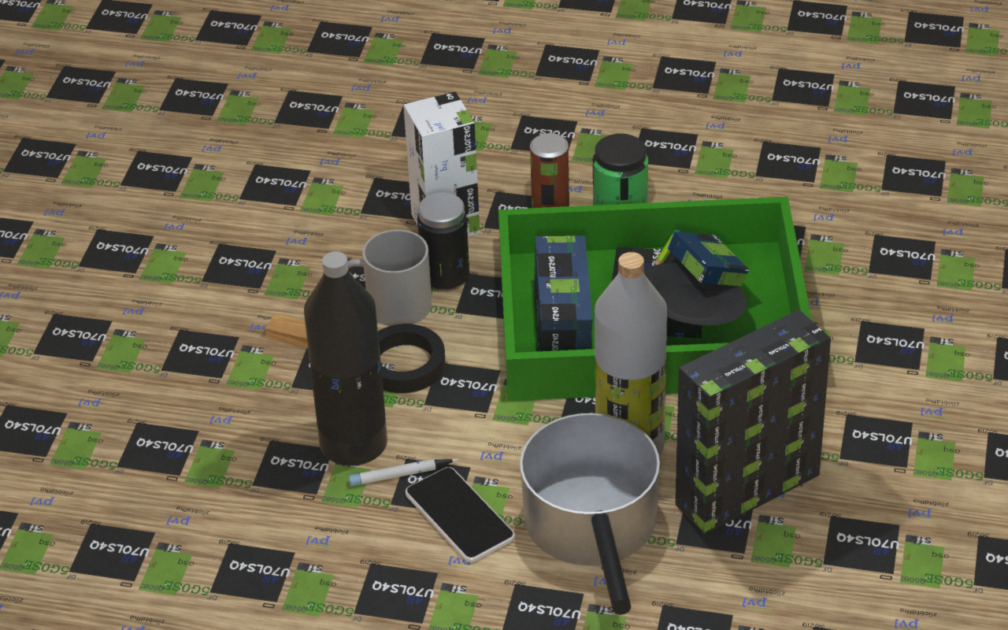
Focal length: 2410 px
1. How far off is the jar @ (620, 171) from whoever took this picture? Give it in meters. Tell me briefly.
3.33 metres, roughly.
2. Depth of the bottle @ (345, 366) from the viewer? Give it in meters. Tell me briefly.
2.95 metres, roughly.
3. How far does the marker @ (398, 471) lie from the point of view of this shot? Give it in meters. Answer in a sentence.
Its depth is about 3.04 metres.
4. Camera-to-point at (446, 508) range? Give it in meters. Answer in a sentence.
The point at (446, 508) sits about 3.00 metres away.
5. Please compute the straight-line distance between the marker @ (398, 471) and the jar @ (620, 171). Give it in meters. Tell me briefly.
Estimated: 0.57 metres.
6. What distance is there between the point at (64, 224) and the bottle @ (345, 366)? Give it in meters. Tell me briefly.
Close to 0.68 metres.
